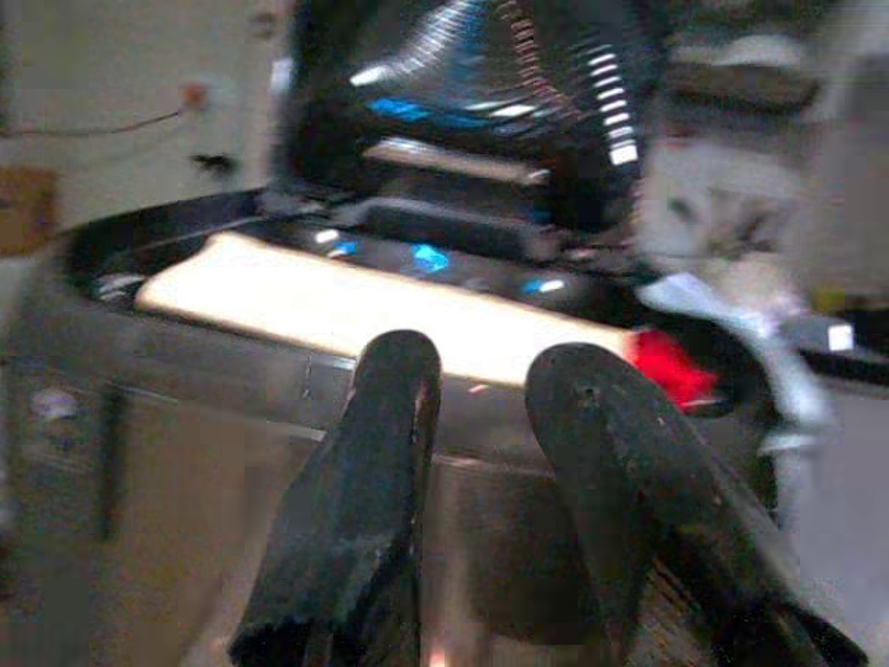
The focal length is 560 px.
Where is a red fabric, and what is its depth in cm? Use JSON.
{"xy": [659, 368], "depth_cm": 41.8}
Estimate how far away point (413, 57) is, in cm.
71.3
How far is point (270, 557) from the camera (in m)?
0.06
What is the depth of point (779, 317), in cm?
111.6
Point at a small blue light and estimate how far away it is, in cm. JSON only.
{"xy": [431, 260], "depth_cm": 76.5}
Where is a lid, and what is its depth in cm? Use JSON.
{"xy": [517, 96], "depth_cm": 70.9}
